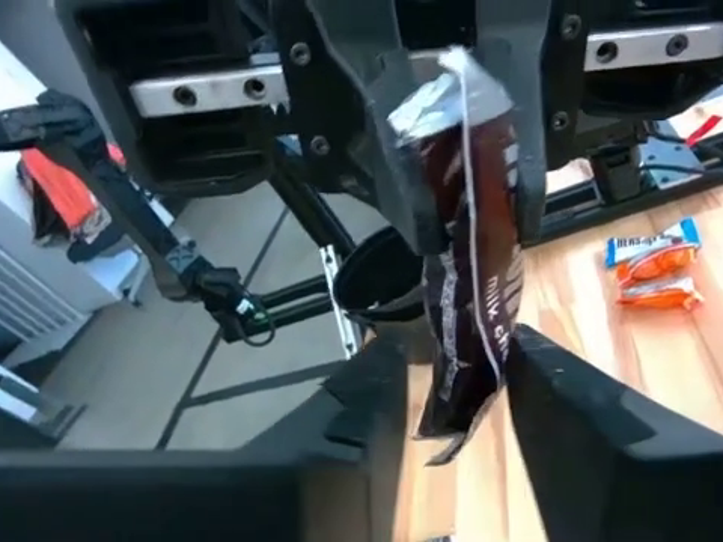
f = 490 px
distance from fingertips to the dark brown wrapped candy bar at x=461, y=258:
37 millimetres
